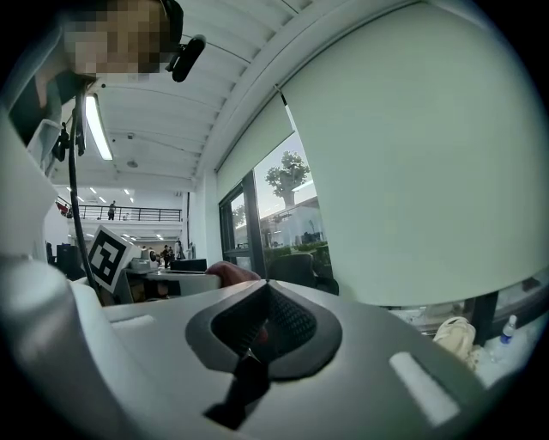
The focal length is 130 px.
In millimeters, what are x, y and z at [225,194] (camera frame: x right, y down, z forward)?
(-711, -331, 1866)

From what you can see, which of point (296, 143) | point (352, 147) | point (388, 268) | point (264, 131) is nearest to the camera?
point (388, 268)

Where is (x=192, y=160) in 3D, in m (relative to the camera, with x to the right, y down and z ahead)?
(-1.619, -1.144, 2.264)

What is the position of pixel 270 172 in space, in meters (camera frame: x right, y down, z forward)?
(-0.017, -0.407, 1.150)

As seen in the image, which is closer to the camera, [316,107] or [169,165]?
[316,107]

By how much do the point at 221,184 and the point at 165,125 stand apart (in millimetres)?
1286

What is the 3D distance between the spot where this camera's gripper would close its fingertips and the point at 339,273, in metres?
0.669

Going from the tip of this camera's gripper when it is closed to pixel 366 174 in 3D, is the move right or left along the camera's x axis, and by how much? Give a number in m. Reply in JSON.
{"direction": "right", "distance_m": 0.451}

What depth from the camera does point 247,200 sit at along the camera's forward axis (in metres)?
1.413

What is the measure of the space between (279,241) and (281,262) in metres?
0.299

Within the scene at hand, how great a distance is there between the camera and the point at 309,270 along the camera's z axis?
0.639 meters

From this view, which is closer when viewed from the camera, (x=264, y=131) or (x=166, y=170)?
(x=264, y=131)

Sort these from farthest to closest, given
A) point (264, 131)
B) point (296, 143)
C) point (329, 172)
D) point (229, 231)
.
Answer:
point (229, 231), point (264, 131), point (296, 143), point (329, 172)

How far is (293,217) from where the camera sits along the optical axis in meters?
0.946

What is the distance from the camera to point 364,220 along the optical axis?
1.730ft

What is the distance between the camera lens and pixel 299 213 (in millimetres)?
899

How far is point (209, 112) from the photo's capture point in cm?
141.2

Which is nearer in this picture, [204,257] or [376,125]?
[376,125]

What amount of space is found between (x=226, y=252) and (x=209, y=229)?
44.9 centimetres

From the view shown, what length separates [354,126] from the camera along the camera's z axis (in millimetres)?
538

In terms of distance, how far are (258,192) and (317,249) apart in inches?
32.74

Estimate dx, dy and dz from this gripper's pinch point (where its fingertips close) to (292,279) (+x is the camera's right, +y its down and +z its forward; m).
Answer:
(0.122, 0.316, 0.603)

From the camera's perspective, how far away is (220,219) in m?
2.106

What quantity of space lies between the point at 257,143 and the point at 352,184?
1.064 meters

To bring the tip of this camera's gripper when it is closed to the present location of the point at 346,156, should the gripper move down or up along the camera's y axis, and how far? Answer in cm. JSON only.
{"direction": "up", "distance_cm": 36.6}

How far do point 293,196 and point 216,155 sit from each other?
1693 mm

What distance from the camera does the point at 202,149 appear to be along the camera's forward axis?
6.748 ft
